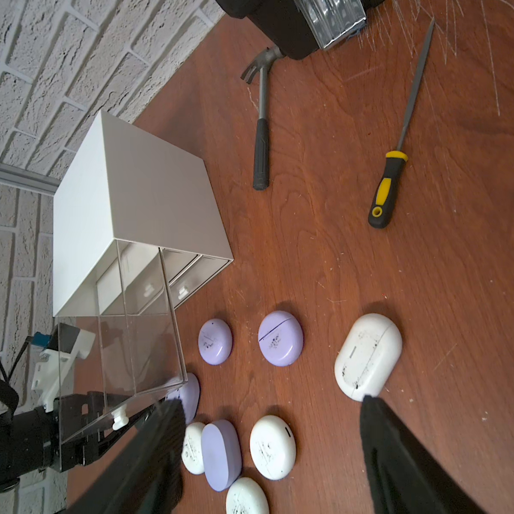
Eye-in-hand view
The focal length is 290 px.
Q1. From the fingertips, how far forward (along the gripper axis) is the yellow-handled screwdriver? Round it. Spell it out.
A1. Seven inches.

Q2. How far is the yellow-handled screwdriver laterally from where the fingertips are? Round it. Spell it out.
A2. Three inches to the right.

